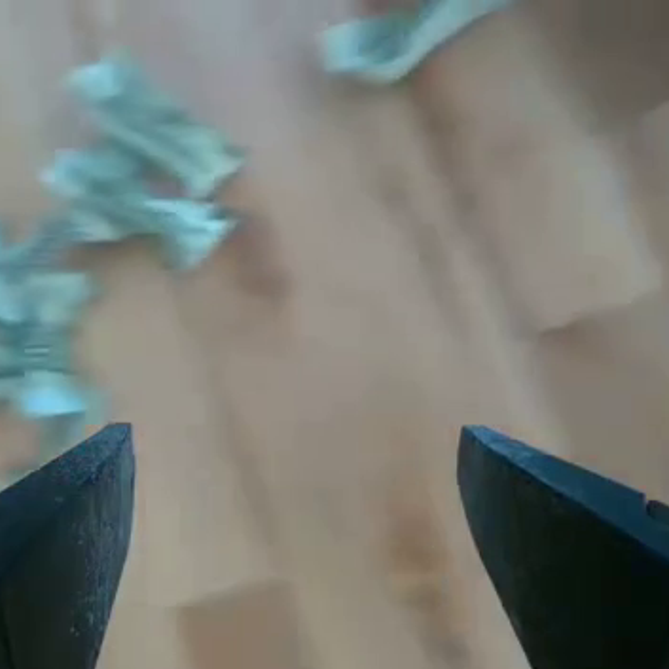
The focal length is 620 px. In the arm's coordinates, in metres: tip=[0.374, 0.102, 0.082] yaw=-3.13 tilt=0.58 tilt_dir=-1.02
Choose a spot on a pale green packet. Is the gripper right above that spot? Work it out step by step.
Pale green packet: at (143, 120)
Going straight down, the gripper lands at: (371, 437)
Gap right in the picture ≈ -0.074 m
Gap up in the picture ≈ 0.108 m
Picture right, in the arm's axes = (cos(yaw), sin(yaw)) = (cos(-3.13), sin(-3.13)) = (-1.000, -0.012)
Picture up, in the arm's axes = (-sin(yaw), cos(yaw)) = (0.012, -1.000)
Move = gap right × picture right + gap up × picture up = -0.074 × (-1.000, -0.012) + 0.108 × (0.012, -1.000) = (0.075, -0.107) m
Target = tip + move = (0.374, 0.102) + (0.075, -0.107) = (0.449, -0.005) m
Length of the move = √(0.075² + (-0.107)²) = 0.131 m
Lined up (within 0.02 m)? 0.131 ≥ 0.02, so no
